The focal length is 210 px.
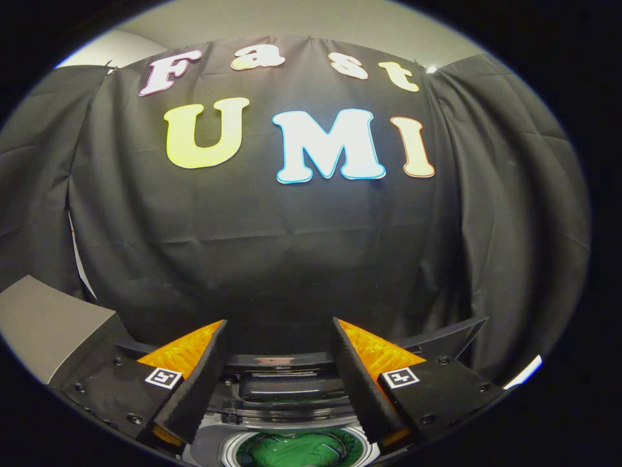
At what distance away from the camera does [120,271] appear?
552mm

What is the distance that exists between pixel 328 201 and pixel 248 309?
1.636 feet

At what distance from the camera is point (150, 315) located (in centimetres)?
60.9

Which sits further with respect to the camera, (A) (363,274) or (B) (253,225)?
(A) (363,274)

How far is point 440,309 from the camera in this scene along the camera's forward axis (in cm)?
79.2

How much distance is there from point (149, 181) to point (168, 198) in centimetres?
11.4

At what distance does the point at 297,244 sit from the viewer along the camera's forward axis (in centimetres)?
66.3

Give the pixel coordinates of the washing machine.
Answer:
(279, 389)

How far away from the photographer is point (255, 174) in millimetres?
636

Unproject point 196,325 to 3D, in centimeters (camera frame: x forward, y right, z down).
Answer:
(66.0, -43.3, 40.8)

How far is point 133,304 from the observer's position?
0.579m

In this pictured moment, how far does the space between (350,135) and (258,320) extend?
0.793 m

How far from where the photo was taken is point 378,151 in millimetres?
656

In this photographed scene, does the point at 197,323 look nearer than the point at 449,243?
Yes

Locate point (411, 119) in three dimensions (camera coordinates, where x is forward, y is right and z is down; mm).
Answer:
(667, 422, -528)

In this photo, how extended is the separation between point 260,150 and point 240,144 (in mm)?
75

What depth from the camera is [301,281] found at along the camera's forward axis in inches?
26.81
